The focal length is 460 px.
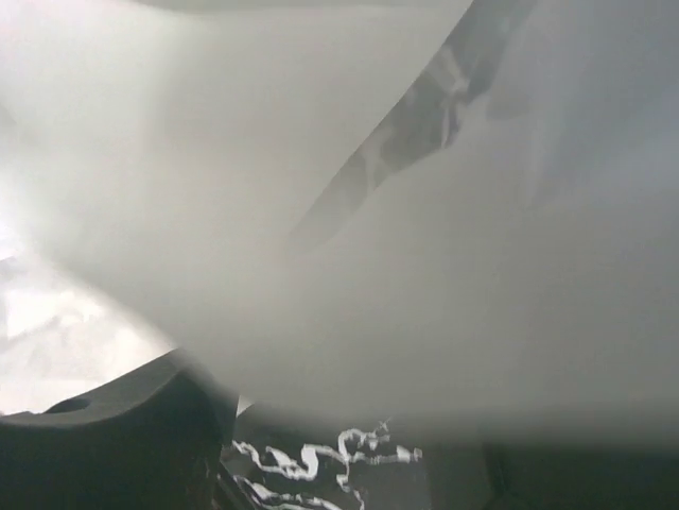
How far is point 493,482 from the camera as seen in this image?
0.242 feet

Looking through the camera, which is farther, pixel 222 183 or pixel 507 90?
pixel 222 183

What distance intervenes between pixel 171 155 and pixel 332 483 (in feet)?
0.622

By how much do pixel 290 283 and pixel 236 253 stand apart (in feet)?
0.095

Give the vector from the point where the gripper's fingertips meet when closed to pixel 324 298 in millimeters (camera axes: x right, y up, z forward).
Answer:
(-2, 4, 33)

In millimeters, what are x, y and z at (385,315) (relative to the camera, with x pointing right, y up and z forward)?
(17, -22, 167)

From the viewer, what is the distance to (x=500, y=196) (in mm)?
123

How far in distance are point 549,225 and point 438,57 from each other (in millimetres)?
51

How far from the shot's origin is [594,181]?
108 millimetres

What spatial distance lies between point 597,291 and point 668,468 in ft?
0.291

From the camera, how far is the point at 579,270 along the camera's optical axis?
120mm

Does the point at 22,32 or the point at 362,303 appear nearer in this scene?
the point at 362,303

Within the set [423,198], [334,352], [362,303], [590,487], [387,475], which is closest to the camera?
[590,487]

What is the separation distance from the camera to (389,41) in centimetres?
11.9

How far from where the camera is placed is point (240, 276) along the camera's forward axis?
8.06 inches

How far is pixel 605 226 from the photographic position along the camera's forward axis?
0.112m

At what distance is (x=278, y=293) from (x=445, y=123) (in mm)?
105

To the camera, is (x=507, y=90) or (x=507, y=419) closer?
(x=507, y=419)

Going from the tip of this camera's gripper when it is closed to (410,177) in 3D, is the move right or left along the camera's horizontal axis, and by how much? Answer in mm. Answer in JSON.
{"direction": "right", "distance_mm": 25}

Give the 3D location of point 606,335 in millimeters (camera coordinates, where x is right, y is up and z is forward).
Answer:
(72, -22, 125)

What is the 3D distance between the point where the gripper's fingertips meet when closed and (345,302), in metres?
0.028

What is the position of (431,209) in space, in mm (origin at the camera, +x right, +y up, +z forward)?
(27, 13, 137)

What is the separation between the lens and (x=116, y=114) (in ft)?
0.643

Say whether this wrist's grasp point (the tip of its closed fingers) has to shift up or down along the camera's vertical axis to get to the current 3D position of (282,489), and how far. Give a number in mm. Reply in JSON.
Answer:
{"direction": "down", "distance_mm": 129}

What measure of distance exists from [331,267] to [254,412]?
0.132m

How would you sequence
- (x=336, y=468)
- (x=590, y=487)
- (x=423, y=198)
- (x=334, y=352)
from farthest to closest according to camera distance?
(x=336, y=468)
(x=334, y=352)
(x=423, y=198)
(x=590, y=487)

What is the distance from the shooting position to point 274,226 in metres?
0.178
